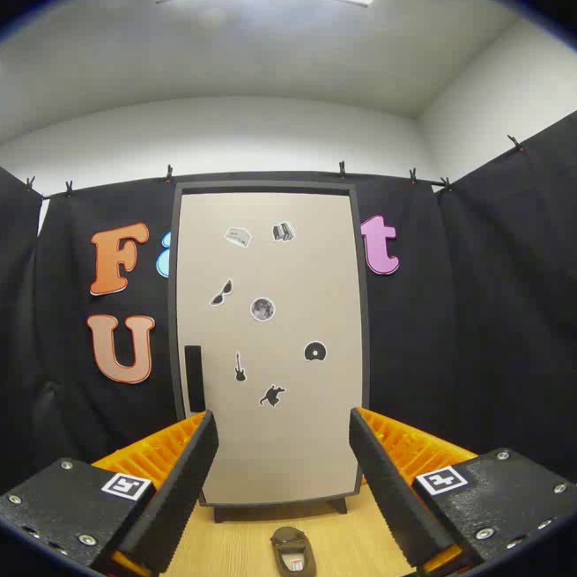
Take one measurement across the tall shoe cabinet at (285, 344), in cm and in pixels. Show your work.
Actual size ≈ 36.0 cm
Endpoints: (175, 344), (367, 344)
Size in pixels = 367 - 175 = 192 px
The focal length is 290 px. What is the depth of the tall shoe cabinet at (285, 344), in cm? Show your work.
Distance from the camera = focal length * actual size / size in pixels = 290 * 36.0 / 192 = 54.4 cm
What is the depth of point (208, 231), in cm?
52.2
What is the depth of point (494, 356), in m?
0.85
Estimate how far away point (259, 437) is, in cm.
49.0
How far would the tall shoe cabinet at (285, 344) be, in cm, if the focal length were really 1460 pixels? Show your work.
Distance from the camera = focal length * actual size / size in pixels = 1460 * 36.0 / 192 = 273.8 cm
